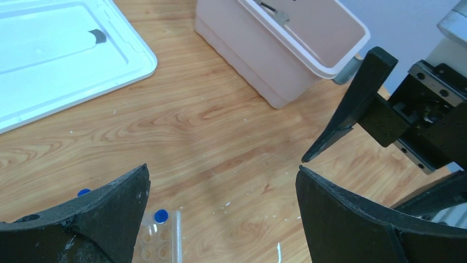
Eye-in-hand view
(1) With zero at the image's left edge, would a horizontal ruler reading at the blue cap at 162,214 exceed one at the lid at 62,51?
Solution: yes
(2) With a horizontal ruler's zero at the left edge of the photo, which has the smaller reading, the lid at 62,51 or the blue cap at 162,214?
Solution: the lid
(3) Scanning the photo bottom row first and moving up, which gets encountered later, the blue cap at 162,214 or the lid at 62,51?
Solution: the lid
